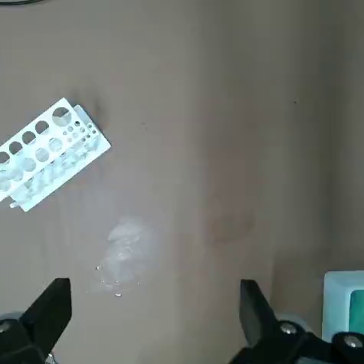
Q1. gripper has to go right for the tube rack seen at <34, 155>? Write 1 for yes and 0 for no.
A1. 0

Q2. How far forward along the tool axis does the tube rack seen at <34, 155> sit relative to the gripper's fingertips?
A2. about 339 mm

